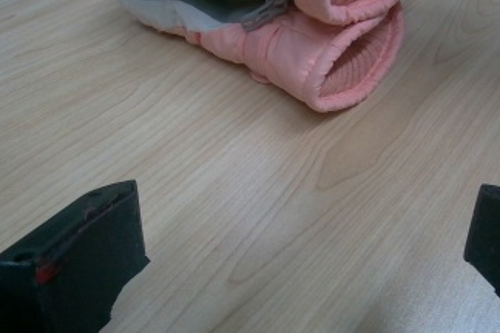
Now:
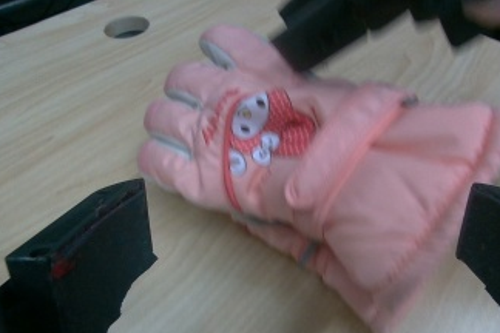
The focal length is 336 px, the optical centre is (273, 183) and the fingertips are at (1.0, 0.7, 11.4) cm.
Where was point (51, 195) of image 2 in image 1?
[9, 57]
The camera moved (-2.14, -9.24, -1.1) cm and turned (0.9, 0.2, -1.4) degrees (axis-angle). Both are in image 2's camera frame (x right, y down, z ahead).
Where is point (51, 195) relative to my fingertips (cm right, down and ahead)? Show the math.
In image 1: (9, 57)
Lens distortion: small
Corrected for the turn = (9, 57) rotated by (-0.9, -0.2, 1.4) degrees = (12, 56)
Parallax in y = 56 - 195 = -139 px
Pixels from centre = 56 - 183 = -127 px
Depth = (focal length × move down - pixels from centre × move ahead) / parallax = (336 × (-9.24) - (-127) × (-1.1)) / (-139) = (-3104.64 - 139.7) / (-139) = -3244.34 / (-139) = 23.3 cm
Right of the camera = (x - centre x) × depth / focal length = (51 - 273) × 23.3 / 336 = -15.4 cm
Down from the camera = (y - centre y) × depth / focal length = (195 - 183) × 23.3 / 336 = 0.8 cm
Offset = (right, down, depth) - fingertips = (-15.4, 0.8, 23.3) - (1.0, 0.7, 11.4) = (-16.4, 0.1, 11.9) cm
Would the fingertips close on that exact spot? no
